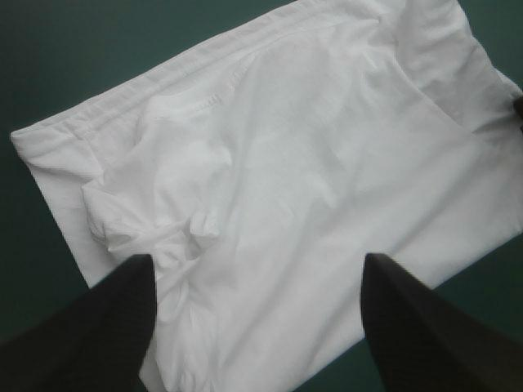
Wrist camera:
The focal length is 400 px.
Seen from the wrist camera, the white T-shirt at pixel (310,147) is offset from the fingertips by 5.1 centimeters right.
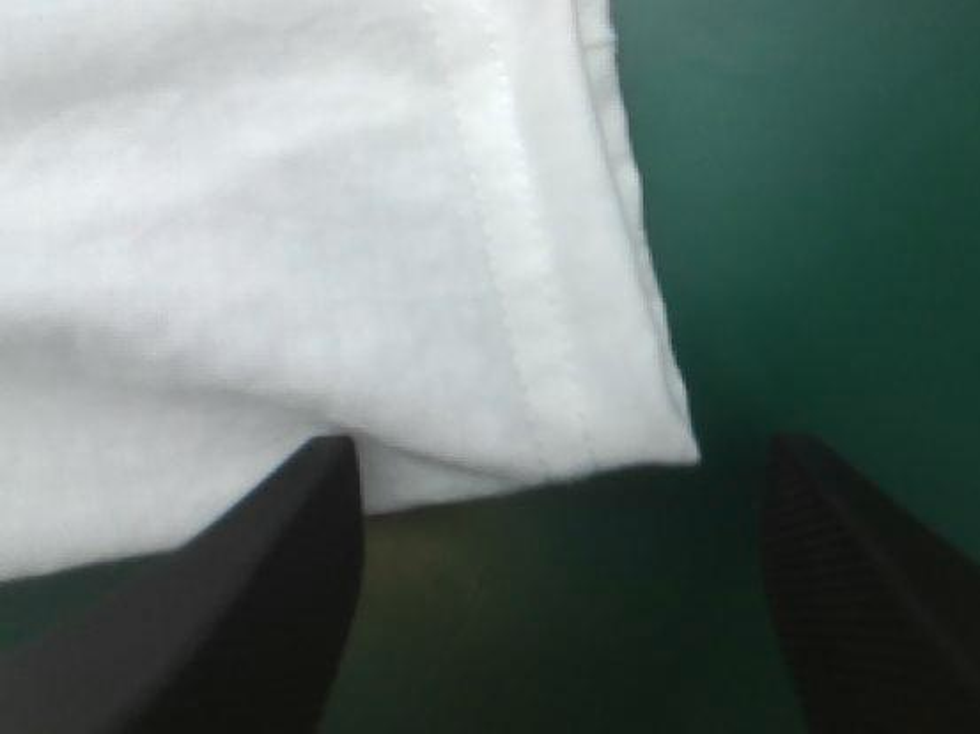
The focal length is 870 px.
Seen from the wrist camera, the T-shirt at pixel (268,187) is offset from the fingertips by 3.8 centimeters left.
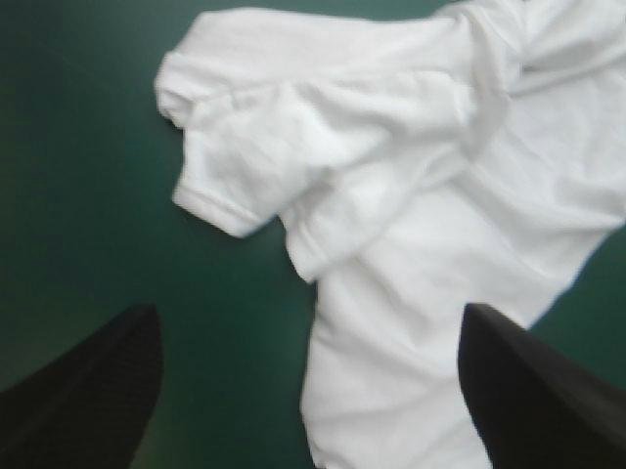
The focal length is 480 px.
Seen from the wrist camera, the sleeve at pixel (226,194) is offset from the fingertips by 5.1 centimeters left.
